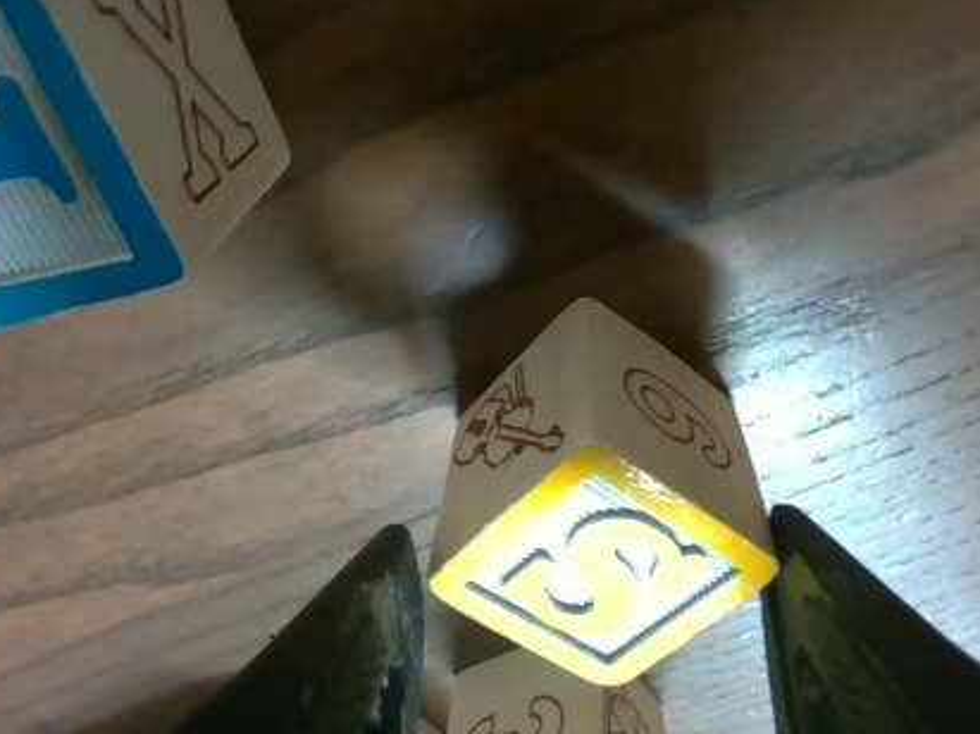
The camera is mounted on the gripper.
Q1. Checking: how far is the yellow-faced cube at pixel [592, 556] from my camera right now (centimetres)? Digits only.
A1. 8.7

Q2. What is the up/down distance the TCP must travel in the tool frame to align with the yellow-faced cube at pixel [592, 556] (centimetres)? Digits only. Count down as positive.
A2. -0.9

